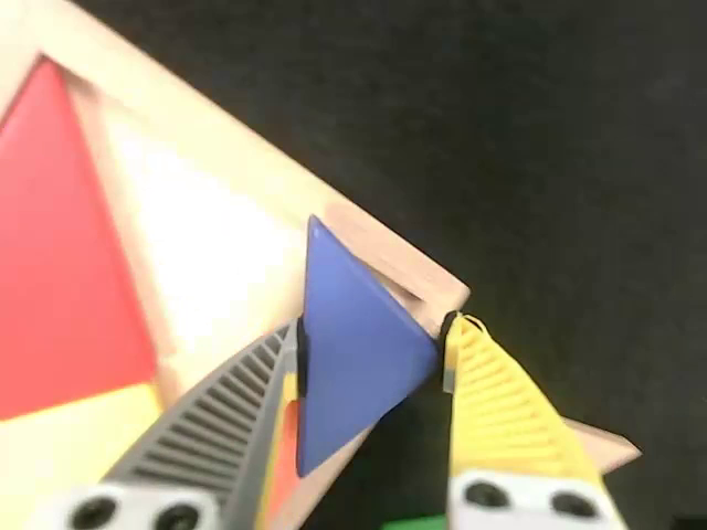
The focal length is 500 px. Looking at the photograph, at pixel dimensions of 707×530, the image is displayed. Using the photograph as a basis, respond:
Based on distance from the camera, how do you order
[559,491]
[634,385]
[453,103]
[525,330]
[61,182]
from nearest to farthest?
[559,491] < [61,182] < [453,103] < [525,330] < [634,385]

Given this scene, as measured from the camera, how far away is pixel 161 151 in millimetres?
117

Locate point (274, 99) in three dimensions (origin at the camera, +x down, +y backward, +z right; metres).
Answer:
(-0.040, -0.121, -0.019)

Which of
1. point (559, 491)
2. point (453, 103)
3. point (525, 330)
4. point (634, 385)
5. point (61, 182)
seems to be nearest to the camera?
point (559, 491)

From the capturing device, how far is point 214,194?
12.4cm

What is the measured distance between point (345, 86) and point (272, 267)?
51mm

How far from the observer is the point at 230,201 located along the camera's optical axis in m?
0.126

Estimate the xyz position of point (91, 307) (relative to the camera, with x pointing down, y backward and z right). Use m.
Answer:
(0.010, -0.120, -0.063)

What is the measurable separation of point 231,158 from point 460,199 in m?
0.067

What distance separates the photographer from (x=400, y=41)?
0.422ft

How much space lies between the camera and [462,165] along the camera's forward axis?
0.146m

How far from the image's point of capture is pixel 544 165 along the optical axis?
0.157m

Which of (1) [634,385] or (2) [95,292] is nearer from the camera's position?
(2) [95,292]

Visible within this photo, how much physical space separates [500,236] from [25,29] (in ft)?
0.433

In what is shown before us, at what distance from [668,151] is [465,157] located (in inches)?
3.33

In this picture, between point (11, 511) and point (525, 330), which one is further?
point (525, 330)

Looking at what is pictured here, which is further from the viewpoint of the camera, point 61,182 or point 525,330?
point 525,330

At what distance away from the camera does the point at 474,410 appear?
97 mm

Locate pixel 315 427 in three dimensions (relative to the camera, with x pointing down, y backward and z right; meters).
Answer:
(0.044, -0.135, -0.010)

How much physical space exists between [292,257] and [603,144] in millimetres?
109

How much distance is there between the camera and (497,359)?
4.45 inches

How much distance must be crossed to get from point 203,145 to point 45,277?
4.7 cm

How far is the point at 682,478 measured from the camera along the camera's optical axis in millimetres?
240
